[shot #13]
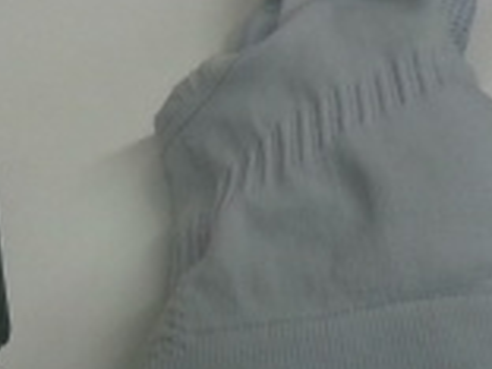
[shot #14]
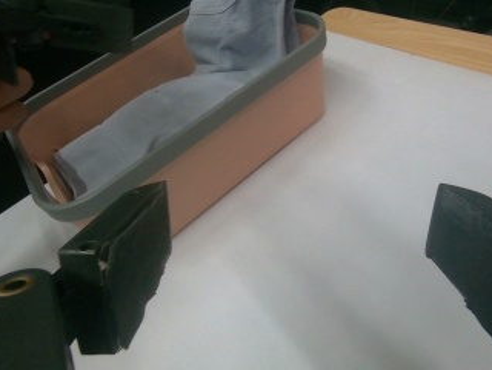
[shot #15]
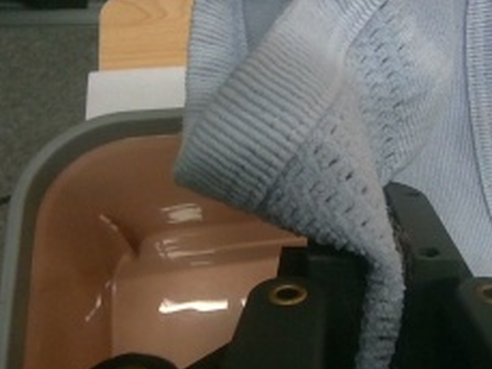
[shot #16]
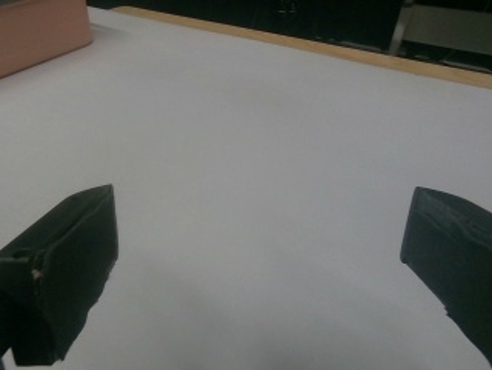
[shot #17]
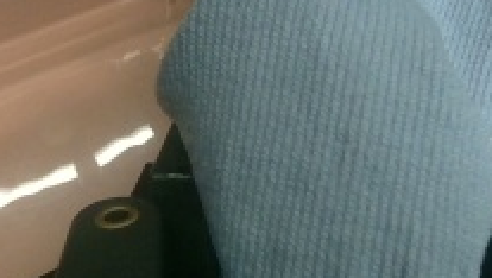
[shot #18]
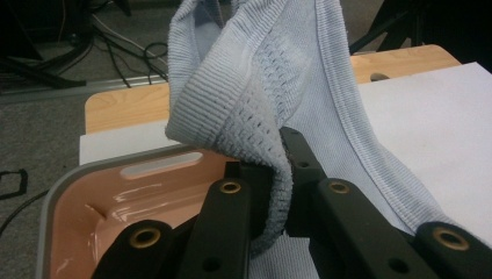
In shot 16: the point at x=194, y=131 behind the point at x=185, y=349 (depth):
13.9 cm
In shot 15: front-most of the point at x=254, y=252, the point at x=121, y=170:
the point at x=121, y=170
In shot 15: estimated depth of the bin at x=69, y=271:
19.5 cm
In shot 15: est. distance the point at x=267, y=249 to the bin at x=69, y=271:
9.4 cm
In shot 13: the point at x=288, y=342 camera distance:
16.6 cm
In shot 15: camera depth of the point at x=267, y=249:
24.5 cm
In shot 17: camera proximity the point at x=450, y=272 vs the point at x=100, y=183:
the point at x=450, y=272
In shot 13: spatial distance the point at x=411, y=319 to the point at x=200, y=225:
6.7 cm
